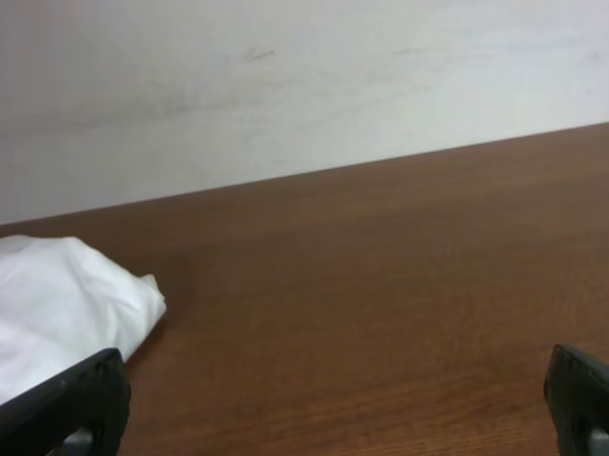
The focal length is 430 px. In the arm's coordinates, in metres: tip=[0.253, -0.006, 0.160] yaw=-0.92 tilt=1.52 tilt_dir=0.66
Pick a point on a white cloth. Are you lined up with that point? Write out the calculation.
White cloth: pixel (21, 325)
Going straight down, the gripper lands: below the picture
Offset right in the picture ≈ -0.238 m
Offset up in the picture ≈ 0.155 m
Picture right, in the arm's axes = (cos(yaw), sin(yaw)) = (cos(-0.92), sin(-0.92)) = (0.606, -0.796)
Picture up, in the arm's axes = (-sin(yaw), cos(yaw)) = (0.796, 0.606)
Move = offset right × picture right + offset up × picture up = -0.238 × (0.606, -0.796) + 0.155 × (0.796, 0.606) = (-0.021, 0.283) m
New position = tip + move = (0.253, -0.006) + (-0.021, 0.283) = (0.232, 0.277) m
Distance to move = √((-0.021)² + 0.283²) = 0.284 m
Lined up (within 0.02 m)? 0.284 ≥ 0.02, so no
